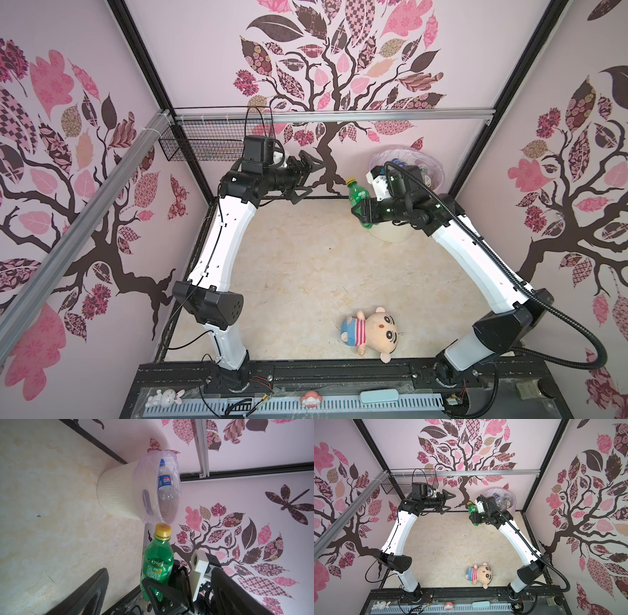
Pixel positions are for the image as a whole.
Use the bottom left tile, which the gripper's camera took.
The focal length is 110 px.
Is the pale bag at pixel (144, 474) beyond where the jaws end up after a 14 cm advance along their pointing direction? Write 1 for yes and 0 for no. 1
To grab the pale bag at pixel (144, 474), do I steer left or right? left
